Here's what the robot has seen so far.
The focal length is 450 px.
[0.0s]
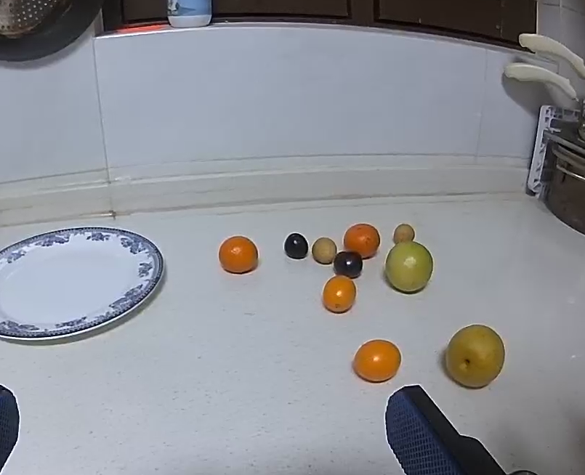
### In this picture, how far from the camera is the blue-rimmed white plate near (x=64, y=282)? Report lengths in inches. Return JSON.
{"result_in": 16.7}

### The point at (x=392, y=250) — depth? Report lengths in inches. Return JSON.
{"result_in": 17.7}

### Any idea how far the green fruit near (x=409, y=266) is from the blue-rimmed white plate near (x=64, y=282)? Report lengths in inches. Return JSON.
{"result_in": 14.0}

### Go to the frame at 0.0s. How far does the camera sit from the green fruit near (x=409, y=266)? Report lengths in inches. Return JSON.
{"result_in": 17.1}

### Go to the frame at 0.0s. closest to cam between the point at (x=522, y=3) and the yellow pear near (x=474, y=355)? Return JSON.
{"result": "yellow pear near (x=474, y=355)"}

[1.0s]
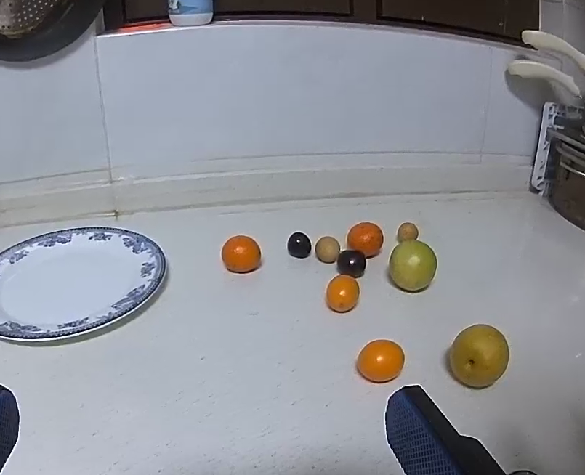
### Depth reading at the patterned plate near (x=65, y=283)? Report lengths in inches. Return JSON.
{"result_in": 16.6}

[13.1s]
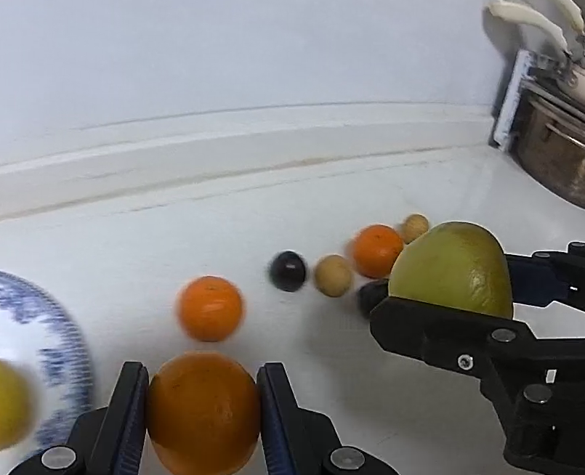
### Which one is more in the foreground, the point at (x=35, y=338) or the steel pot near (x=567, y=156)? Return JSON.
{"result": "point at (x=35, y=338)"}

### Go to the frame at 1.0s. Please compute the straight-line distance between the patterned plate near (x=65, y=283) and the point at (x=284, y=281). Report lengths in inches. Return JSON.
{"result_in": 9.1}

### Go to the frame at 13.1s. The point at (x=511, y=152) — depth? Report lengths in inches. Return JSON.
{"result_in": 26.3}

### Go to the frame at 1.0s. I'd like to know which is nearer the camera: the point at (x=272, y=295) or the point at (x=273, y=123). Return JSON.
{"result": "point at (x=272, y=295)"}

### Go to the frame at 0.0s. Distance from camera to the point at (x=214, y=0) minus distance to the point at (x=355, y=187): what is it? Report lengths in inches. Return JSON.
{"result_in": -3.8}

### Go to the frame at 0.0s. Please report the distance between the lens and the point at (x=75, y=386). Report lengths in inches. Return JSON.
{"result_in": 11.9}

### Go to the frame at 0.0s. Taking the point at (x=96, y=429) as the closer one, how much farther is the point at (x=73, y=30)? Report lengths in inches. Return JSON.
{"result_in": 7.8}

